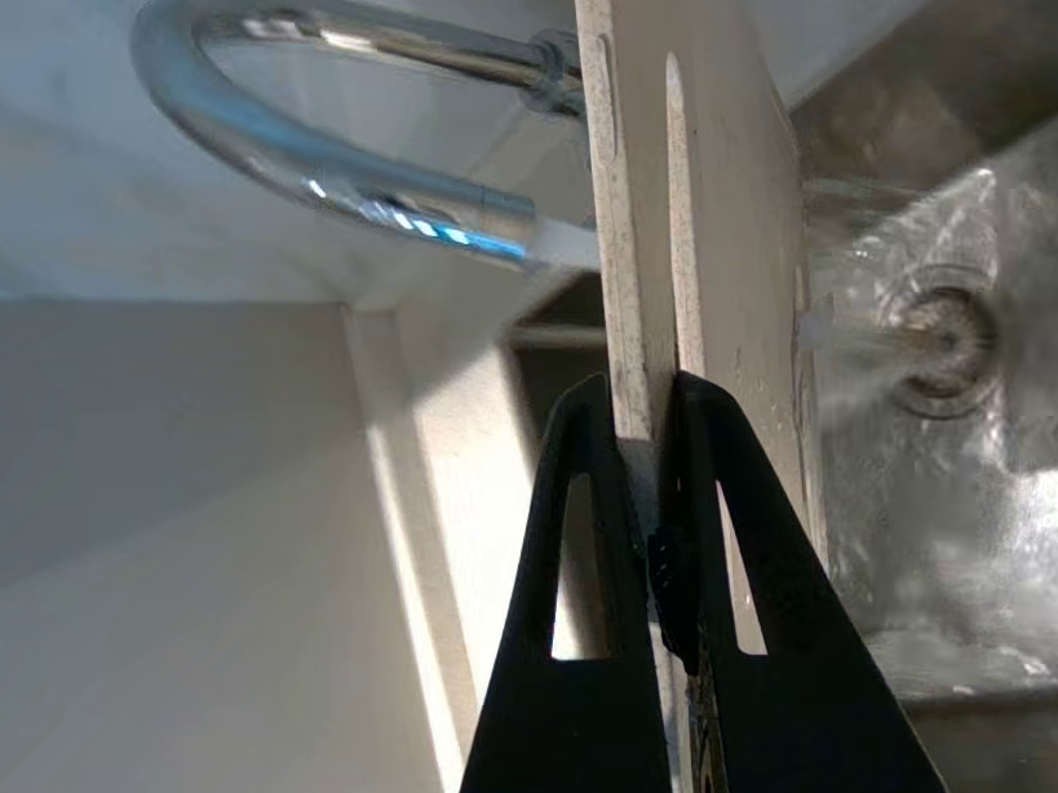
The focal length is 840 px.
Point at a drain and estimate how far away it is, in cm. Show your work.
Pixel: (939, 314)
Edges: (935, 266), (950, 417)
Size in the image = sqrt((950 - 935)^2 + (417 - 266)^2) = 152 px
True size: about 11.9 cm
Distance from the camera = focal length * true size / size in the image = 840 * 11.9 / 152 = 65.8 cm
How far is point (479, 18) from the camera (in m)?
0.455
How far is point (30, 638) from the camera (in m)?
0.605
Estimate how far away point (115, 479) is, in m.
0.672
